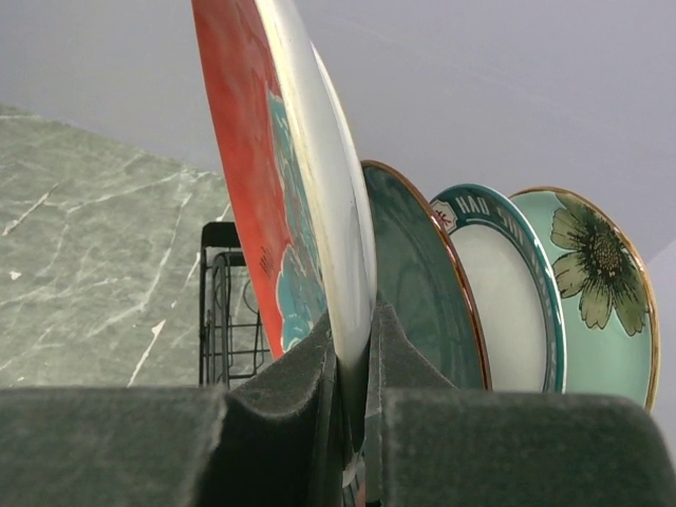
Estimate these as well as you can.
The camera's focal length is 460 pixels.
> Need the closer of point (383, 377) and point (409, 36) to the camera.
Point (383, 377)
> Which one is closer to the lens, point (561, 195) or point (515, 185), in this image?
Point (561, 195)
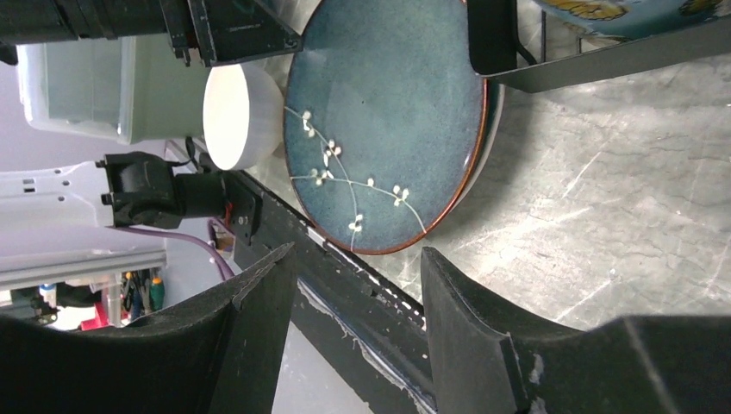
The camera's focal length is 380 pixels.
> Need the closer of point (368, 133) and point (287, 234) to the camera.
Point (368, 133)
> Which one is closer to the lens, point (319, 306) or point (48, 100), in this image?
Point (319, 306)
